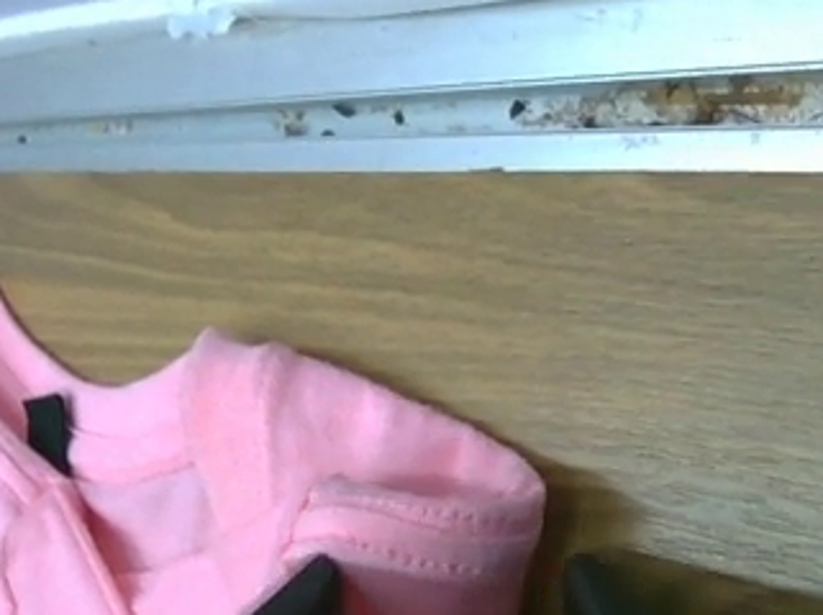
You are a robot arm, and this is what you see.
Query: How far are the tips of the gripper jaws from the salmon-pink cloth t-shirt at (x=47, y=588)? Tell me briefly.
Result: 13.4 centimeters away.
